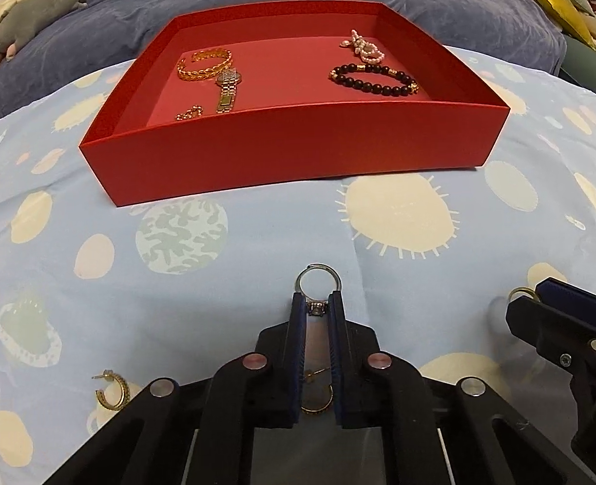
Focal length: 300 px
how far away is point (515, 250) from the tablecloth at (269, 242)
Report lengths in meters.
0.140 m
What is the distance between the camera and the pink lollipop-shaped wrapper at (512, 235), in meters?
I don't see any pink lollipop-shaped wrapper in this image.
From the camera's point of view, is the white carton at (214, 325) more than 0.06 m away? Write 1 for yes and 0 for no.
I don't see any white carton in this image.
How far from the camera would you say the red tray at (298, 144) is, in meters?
0.144 m
